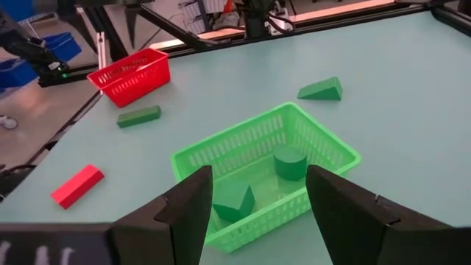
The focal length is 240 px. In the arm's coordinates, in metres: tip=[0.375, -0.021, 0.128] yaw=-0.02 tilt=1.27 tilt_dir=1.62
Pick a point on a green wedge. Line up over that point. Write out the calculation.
Green wedge: at (235, 200)
Spot straight below the gripper: below the image
Offset right in the image ~ -0.033 m
Offset up in the image ~ 0.058 m
Image right, in the arm's axes = (cos(yaw), sin(yaw)) = (cos(-0.02), sin(-0.02)) = (1.000, -0.020)
Image up, in the arm's axes = (-sin(yaw), cos(yaw)) = (0.020, 1.000)
Move = offset right * image right + offset up * image up = -0.033 * (1.000, -0.020) + 0.058 * (0.020, 1.000) = (-0.032, 0.059) m
New position = tip + move = (0.375, -0.021) + (-0.032, 0.059) = (0.343, 0.038) m
Distance to move = sqrt((-0.032)**2 + 0.059**2) = 0.067 m
Lined up before the move (within 0.02 m)? 0.067 >= 0.02, so no
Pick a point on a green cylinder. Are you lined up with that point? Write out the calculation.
Green cylinder: at (290, 162)
Spot straight below the gripper: below the image
Offset right in the image ~ 0.023 m
Offset up in the image ~ 0.095 m
Image right, in the arm's axes = (cos(yaw), sin(yaw)) = (cos(-0.02), sin(-0.02)) = (1.000, -0.020)
Image up, in the arm's axes = (-sin(yaw), cos(yaw)) = (0.020, 1.000)
Move = offset right * image right + offset up * image up = 0.023 * (1.000, -0.020) + 0.095 * (0.020, 1.000) = (0.025, 0.095) m
New position = tip + move = (0.375, -0.021) + (0.025, 0.095) = (0.400, 0.074) m
Distance to move = sqrt(0.025**2 + 0.095**2) = 0.098 m
Lined up (within 0.02 m)? 0.098 >= 0.02, so no
